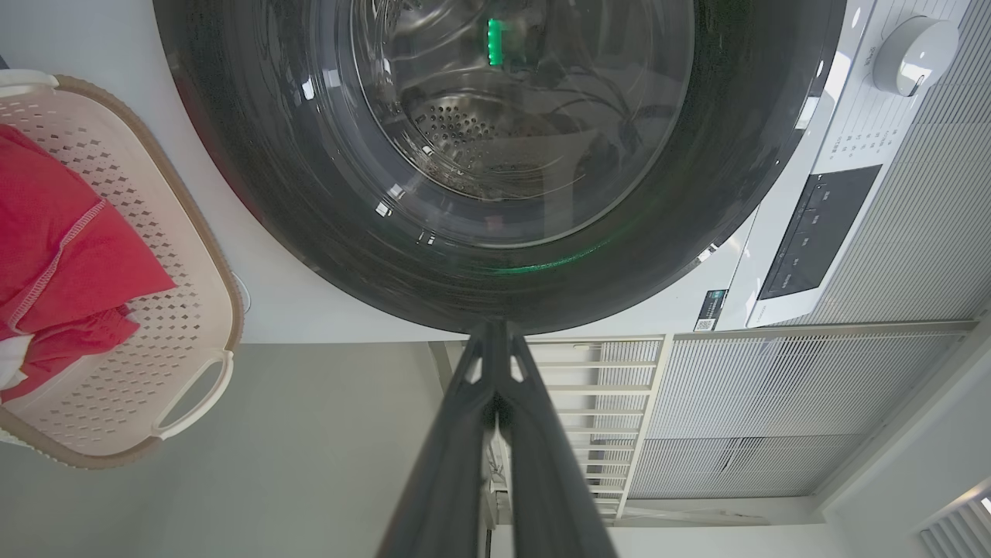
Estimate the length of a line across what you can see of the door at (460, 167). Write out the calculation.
Physical size ≈ 47.1 cm
Edges: (217, 167), (783, 167)
Size in pixels = 783 − 217 = 566 px
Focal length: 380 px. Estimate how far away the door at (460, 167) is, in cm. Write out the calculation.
Depth = focal length × physical size ÷ size in pixels = 380 × 47.1 ÷ 566 = 31.6 cm
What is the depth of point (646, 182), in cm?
34.7
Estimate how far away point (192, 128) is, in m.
0.344
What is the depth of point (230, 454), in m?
0.590
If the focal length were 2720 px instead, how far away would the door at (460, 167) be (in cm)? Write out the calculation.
Depth = focal length × physical size ÷ size in pixels = 2720 × 47.1 ÷ 566 = 226.3 cm
